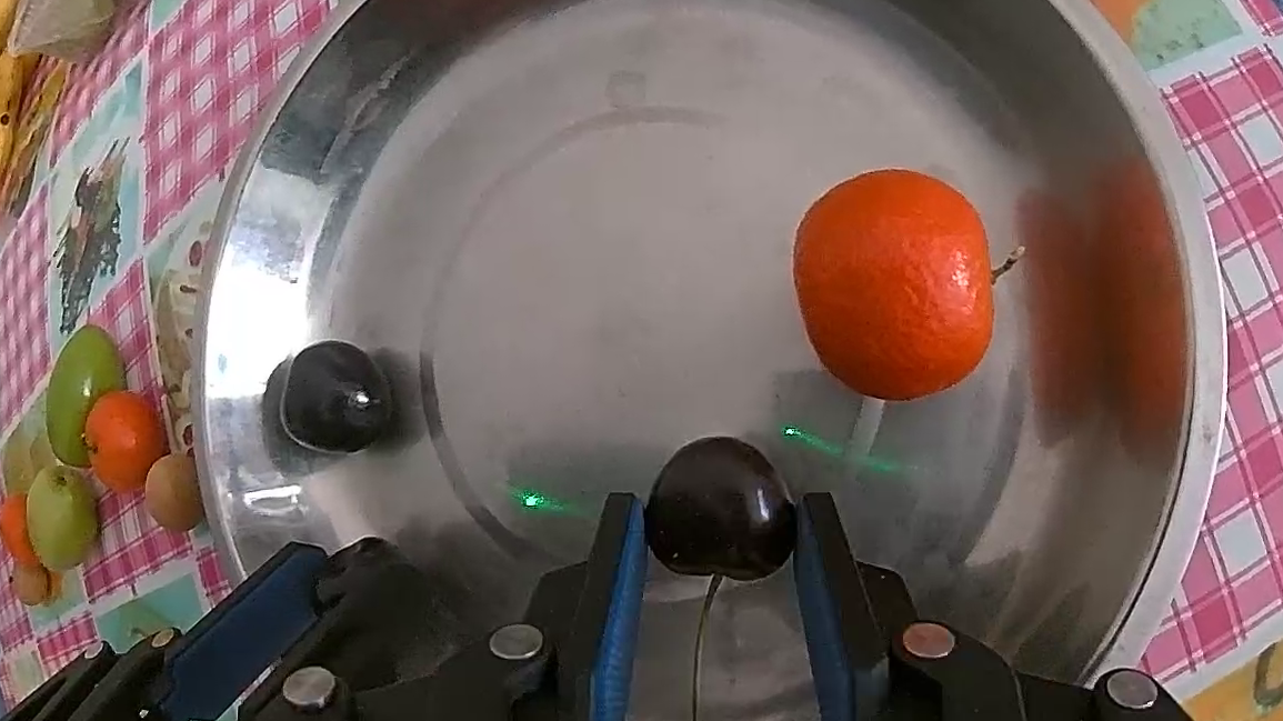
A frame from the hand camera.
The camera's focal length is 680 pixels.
Query: Does the small orange at <892, 270> measure less than 2 cm from side to side?
Options: No | Yes
Result: No
Query: So how far away from us is the silver plate at <540, 169> in this picture?
Options: 16.2 cm | 32.4 cm
Result: 16.2 cm
Query: How far off is the small orange at <892, 270> from whoever took this picture?
Options: 10.4 cm | 6.2 cm | 17.3 cm
Result: 10.4 cm
Query: How far does the silver plate at <540, 169> sit from the small orange at <892, 270>?
Options: 101.9 cm | 21.2 cm | 9.7 cm | 46.5 cm
Result: 9.7 cm
